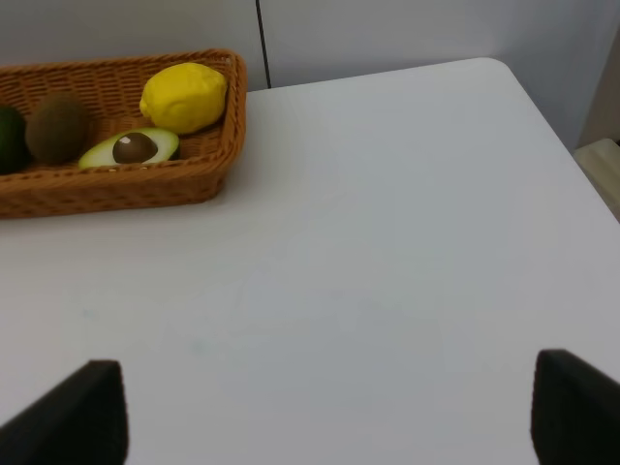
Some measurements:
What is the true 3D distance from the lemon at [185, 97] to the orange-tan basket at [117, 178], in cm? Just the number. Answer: 12.7
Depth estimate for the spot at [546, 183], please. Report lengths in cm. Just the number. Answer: 54.0
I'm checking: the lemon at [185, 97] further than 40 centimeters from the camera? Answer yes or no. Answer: yes
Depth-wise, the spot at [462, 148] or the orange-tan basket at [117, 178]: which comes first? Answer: orange-tan basket at [117, 178]
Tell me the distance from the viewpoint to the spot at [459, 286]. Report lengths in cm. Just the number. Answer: 46.8
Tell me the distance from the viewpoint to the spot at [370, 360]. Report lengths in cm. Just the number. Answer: 42.8
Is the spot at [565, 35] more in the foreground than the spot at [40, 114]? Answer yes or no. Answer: no
